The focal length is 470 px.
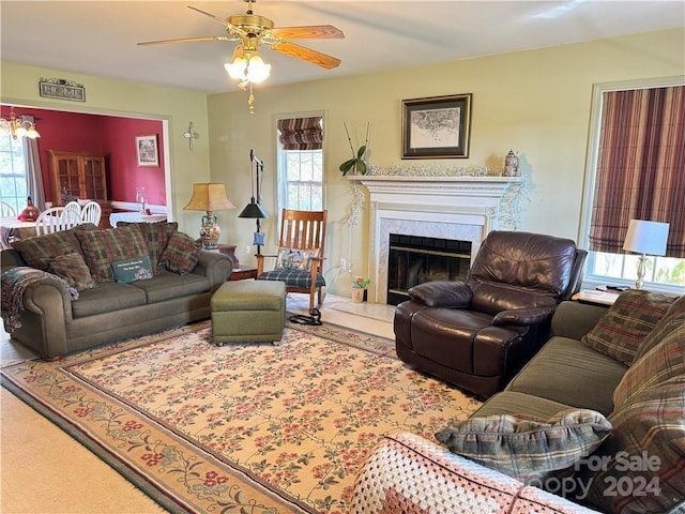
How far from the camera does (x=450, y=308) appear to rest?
344cm

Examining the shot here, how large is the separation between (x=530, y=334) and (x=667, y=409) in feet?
6.02

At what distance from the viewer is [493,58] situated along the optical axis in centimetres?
416

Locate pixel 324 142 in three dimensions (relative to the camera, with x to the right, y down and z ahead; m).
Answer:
(-0.20, -1.31, 5.40)

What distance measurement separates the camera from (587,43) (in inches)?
145

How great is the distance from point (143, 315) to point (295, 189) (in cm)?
258

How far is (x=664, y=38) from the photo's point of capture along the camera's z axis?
11.1ft

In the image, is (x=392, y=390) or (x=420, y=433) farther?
(x=392, y=390)

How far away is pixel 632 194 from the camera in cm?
363

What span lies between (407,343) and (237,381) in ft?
4.00

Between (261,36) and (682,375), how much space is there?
2656mm

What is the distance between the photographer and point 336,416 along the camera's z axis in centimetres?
278

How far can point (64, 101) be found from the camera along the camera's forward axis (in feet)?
16.7

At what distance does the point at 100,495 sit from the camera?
6.84 feet

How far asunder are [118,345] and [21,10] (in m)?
2.50

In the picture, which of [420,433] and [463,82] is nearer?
[420,433]

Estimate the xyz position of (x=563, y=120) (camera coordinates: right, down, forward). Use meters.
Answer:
(1.82, -1.13, 3.88)

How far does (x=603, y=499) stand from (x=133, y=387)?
282 cm

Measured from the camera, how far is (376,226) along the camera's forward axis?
5.09m

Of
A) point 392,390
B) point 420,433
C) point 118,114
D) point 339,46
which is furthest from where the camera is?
point 118,114

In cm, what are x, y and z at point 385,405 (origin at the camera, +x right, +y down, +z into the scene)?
(27, 92, 292)

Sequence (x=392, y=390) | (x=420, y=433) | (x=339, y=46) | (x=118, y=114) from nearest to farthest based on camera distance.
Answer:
(x=420, y=433) → (x=392, y=390) → (x=339, y=46) → (x=118, y=114)

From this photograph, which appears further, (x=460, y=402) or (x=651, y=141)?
(x=651, y=141)
